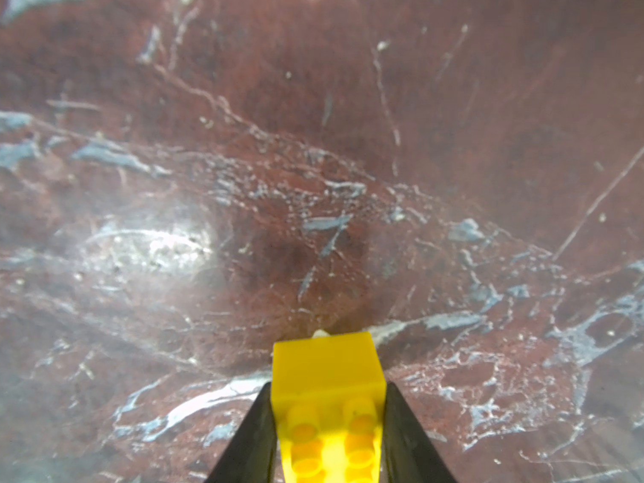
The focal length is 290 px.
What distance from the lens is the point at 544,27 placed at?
0.062 metres

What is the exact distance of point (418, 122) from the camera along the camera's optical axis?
0.069 meters

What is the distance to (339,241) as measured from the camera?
8.1 centimetres

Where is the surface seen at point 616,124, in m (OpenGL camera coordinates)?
(0.079, 0.029, -0.074)

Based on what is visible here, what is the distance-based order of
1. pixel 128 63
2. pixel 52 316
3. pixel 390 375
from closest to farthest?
pixel 128 63 → pixel 52 316 → pixel 390 375

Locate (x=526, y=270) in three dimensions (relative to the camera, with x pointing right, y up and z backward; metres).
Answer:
(0.067, -0.009, -0.093)

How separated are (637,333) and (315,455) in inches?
5.29

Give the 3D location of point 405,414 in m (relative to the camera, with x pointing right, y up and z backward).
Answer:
(0.023, -0.043, -0.078)

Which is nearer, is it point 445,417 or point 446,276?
point 446,276

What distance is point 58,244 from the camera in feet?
0.240

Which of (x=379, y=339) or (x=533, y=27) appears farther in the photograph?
(x=379, y=339)

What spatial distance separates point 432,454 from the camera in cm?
6.6

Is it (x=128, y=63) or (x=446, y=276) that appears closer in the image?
(x=128, y=63)

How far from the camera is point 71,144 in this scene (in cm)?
6.3

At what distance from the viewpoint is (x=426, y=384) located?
113 millimetres

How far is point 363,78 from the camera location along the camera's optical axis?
0.063 meters

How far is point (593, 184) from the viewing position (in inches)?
3.20

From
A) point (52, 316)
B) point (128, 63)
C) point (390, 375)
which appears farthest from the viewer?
point (390, 375)

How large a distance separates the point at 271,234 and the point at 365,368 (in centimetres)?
4.5

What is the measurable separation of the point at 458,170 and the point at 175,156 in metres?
0.071

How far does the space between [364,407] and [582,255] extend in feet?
0.276

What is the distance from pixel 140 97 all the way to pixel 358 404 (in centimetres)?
8.7
